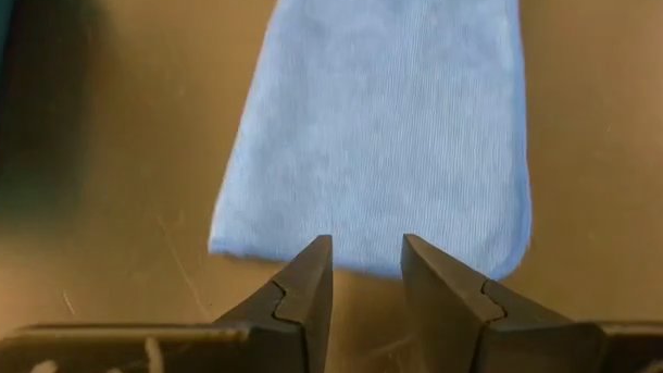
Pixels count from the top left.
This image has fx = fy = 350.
### How far into the scene is the spot at (567, 208), counting from the camera? Give it in inches.
6.4

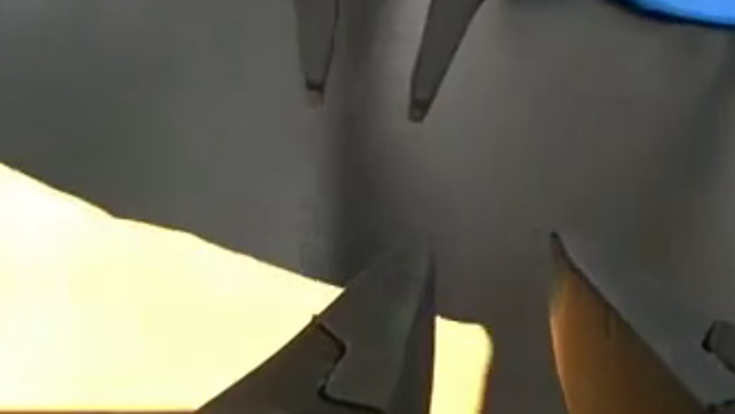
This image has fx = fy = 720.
### How far into the scene is the spot at (603, 295), counting from the camera? Give it in inches.
3.2

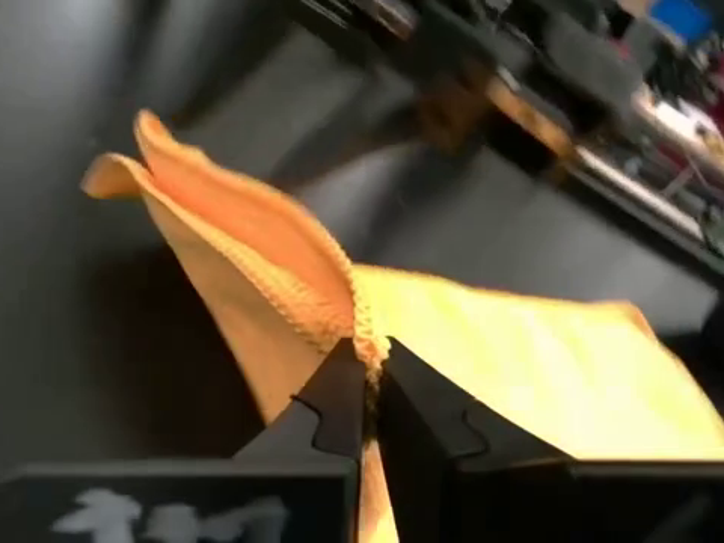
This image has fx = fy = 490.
### How far into the scene is the spot at (503, 474), counting from the camera? Give it in inches.
1.9

